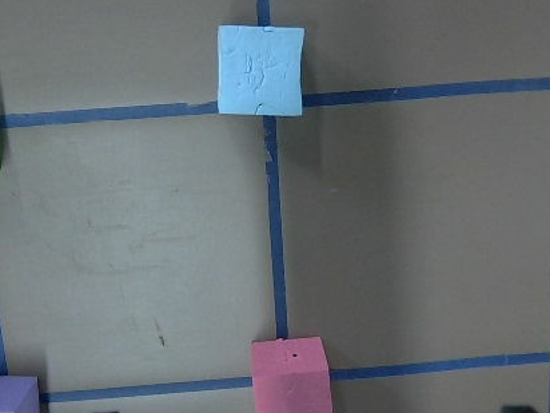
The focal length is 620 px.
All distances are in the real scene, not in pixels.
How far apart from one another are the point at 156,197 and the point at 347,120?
16.0 cm

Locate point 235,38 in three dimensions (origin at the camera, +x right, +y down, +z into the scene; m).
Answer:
(-0.026, -0.110, 0.405)

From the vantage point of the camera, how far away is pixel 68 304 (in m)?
0.497

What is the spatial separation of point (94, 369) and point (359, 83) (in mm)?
316

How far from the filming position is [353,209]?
49.5cm

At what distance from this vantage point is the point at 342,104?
1.565ft

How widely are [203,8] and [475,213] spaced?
0.267 metres

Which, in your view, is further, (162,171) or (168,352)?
(168,352)

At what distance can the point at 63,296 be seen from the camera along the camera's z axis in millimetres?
495

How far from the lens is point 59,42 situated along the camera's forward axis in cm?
45.4

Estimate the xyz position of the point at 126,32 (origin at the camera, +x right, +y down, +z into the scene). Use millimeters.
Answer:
(-111, -129, 456)

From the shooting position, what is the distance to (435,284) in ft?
1.686

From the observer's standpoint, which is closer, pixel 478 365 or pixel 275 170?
pixel 275 170

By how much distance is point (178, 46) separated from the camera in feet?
1.509

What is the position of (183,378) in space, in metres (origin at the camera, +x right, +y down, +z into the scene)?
(-0.077, 0.144, 0.518)

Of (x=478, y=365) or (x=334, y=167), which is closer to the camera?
(x=334, y=167)

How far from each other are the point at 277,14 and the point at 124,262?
22.6 cm

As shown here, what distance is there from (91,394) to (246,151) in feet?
0.793

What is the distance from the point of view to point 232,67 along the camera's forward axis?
1.335 ft

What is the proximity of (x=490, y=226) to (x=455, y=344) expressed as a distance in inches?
4.10

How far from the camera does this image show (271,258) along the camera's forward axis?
500 millimetres
